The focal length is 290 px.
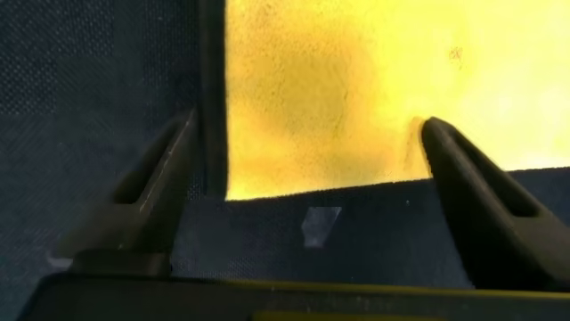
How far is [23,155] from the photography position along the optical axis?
109 mm

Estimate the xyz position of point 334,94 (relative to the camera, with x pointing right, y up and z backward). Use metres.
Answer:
(0.024, 0.029, -0.127)

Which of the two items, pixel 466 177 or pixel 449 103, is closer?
pixel 466 177

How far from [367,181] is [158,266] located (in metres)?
0.107

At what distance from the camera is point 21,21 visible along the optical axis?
9.7cm

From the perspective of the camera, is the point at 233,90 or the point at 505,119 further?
the point at 505,119

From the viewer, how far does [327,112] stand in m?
0.128

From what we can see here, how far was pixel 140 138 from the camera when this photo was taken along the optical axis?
0.117 metres

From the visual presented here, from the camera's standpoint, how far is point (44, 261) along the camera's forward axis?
12.4 centimetres

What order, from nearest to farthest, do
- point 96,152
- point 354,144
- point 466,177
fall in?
point 466,177, point 96,152, point 354,144

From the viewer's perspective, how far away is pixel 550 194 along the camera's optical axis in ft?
0.593

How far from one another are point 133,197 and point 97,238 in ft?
0.054

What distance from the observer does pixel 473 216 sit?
3.55 inches

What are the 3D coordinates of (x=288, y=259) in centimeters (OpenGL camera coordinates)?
(0.5, -5.2, -15.1)

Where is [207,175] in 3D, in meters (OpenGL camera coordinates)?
(-0.032, -0.007, -0.128)

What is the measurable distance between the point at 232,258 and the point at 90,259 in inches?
3.41

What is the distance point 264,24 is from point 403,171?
0.318 feet

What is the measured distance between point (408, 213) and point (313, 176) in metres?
0.064

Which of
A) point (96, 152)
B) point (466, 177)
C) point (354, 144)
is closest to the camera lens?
point (466, 177)

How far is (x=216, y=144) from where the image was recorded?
0.124 m

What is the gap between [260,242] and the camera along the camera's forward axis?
0.144 m

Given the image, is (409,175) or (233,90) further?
(409,175)

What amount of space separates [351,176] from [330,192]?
1.3 centimetres
